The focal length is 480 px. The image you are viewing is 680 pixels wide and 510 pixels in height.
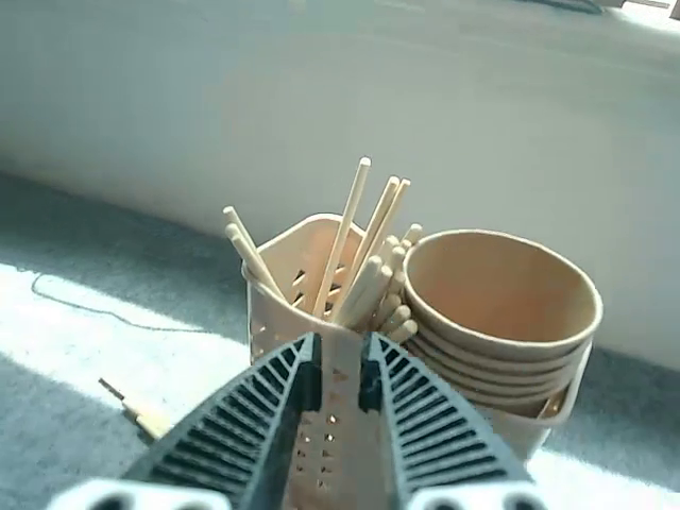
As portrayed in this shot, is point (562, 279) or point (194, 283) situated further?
point (194, 283)

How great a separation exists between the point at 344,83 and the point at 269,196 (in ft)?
0.46

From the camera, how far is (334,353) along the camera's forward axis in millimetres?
208

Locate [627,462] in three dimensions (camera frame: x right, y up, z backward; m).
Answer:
(0.197, -0.148, -0.343)

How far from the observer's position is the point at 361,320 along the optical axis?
0.640 ft

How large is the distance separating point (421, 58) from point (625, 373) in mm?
319

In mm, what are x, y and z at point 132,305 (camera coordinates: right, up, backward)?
(-191, -43, -417)

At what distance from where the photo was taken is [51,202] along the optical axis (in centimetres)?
53.7

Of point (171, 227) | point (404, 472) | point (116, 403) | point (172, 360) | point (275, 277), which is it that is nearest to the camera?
point (404, 472)

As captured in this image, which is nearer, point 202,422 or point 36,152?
point 202,422

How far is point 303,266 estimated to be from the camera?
0.27 m

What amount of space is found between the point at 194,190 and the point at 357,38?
23.9 centimetres

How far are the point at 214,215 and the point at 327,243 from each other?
0.28 m

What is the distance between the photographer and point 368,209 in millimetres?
449

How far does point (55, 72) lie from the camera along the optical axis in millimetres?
478

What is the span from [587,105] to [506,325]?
20.7 centimetres

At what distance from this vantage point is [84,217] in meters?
0.52

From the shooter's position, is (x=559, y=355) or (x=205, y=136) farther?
(x=205, y=136)

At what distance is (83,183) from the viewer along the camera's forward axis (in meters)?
0.55

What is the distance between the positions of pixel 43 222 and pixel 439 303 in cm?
46.1

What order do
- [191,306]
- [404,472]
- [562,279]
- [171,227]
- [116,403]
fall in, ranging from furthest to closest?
[171,227]
[191,306]
[116,403]
[562,279]
[404,472]

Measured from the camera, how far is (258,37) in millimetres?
392

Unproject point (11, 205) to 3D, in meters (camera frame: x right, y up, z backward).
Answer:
(-0.371, 0.054, -0.521)
